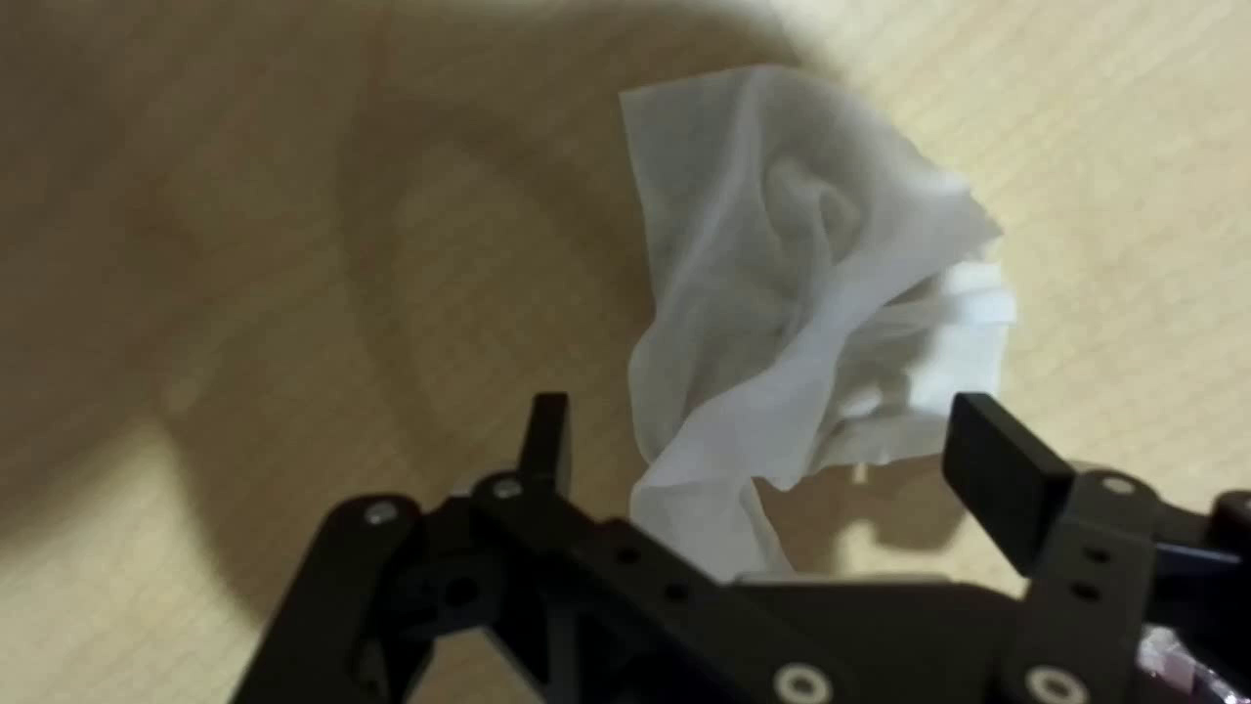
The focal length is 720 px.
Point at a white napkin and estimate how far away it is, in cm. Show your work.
Location: (836, 311)
Edges: (652, 324), (1014, 316)
Apparent span = sqrt((1014 - 652)^2 + (324 - 316)^2) = 362 px
Actual span: about 9.1 cm
Distance from the camera = focal length * actual span / apparent span = 720 * 9.1 / 362 = 18.1 cm
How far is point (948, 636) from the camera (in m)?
0.086
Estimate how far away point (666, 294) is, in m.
0.187
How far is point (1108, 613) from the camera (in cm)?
8.1
